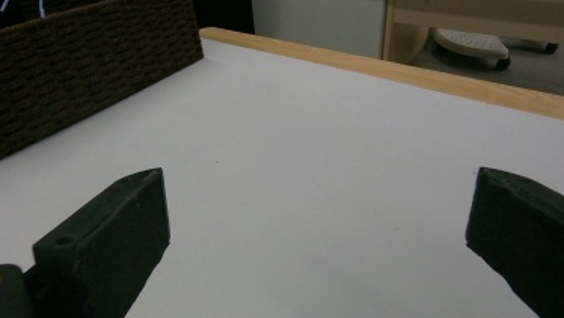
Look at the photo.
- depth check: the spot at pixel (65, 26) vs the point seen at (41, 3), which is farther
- the point seen at (41, 3)
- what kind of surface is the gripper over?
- a white tabletop with wood edging
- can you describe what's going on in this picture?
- two dark gripper fingers are held open over a mostly bare white tabletop with a light wood edge. a dark brown woven container sits at the upper left, and part of some furniture and the floor show in the background.
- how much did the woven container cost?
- can't tell from the photo
